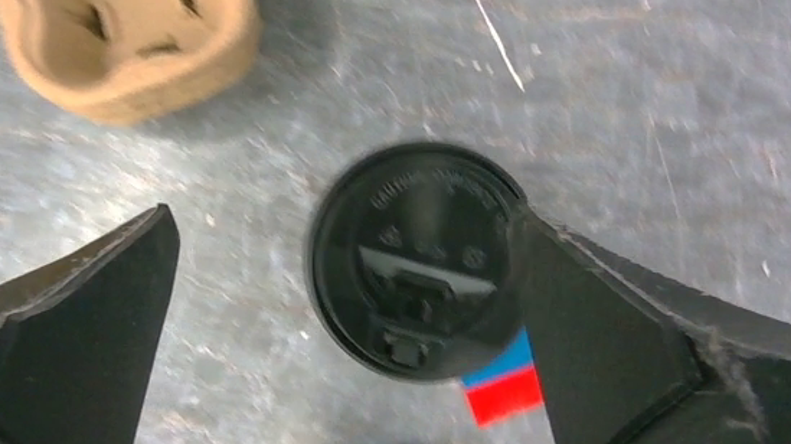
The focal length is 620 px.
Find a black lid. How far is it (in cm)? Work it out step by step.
Position in the image: (412, 276)
Edges: (410, 379), (418, 143)
Size in the image = sqrt((418 - 410)^2 + (379 - 143)^2) = 236 px
Actual size: about 8.4 cm
Depth = focal length * actual size / size in the image = 620 * 8.4 / 236 = 22.1 cm
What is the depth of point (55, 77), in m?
0.266
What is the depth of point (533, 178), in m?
0.345
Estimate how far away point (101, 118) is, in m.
0.283
